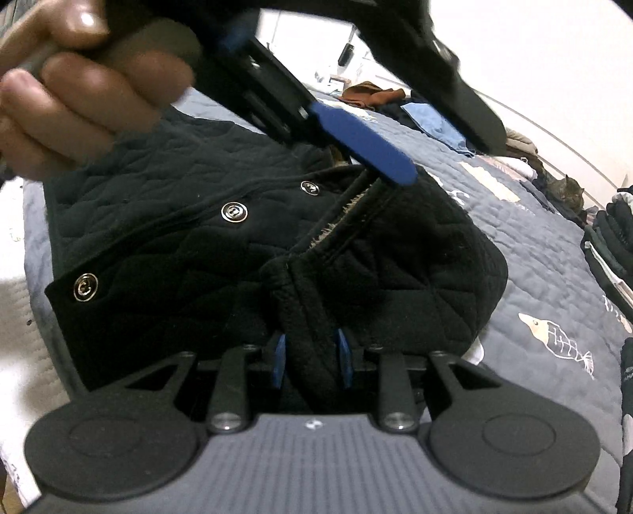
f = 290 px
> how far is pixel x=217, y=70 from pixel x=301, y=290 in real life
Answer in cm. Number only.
11.1
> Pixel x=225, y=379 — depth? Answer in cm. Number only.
7.6
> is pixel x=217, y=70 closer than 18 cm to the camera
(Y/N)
Y.
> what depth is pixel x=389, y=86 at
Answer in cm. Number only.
162.2
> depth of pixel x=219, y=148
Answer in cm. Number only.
30.9
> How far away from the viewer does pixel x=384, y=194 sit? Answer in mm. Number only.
141
